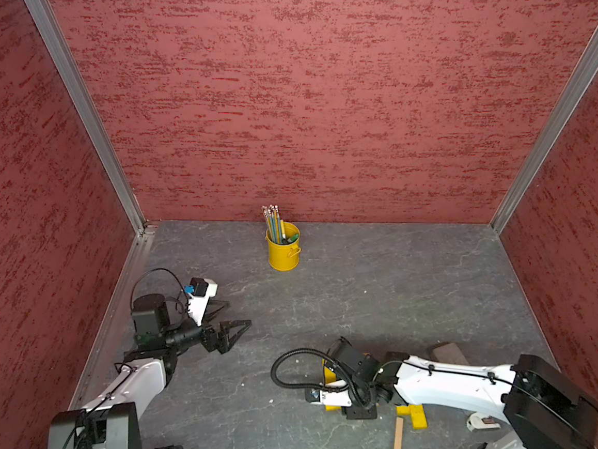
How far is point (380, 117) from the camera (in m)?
0.973
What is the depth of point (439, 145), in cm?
104.0
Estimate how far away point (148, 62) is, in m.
0.871
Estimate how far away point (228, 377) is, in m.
0.905
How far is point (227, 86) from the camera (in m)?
0.911
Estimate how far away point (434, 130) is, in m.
1.001
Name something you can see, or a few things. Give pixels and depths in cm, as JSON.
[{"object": "yellow metal pencil bucket", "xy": [285, 257], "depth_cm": 106.8}, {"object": "bundle of coloured pencils", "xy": [276, 226], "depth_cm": 104.3}]
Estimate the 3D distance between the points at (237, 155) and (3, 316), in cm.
65.7
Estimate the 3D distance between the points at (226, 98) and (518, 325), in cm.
96.7
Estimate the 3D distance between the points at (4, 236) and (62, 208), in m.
0.188
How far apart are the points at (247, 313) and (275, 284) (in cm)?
12.1
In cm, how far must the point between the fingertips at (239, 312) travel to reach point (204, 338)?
10.5
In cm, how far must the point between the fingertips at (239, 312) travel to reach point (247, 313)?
18.4
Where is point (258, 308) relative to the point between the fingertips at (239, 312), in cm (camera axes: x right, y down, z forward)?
2.2, 1.4, 18.9
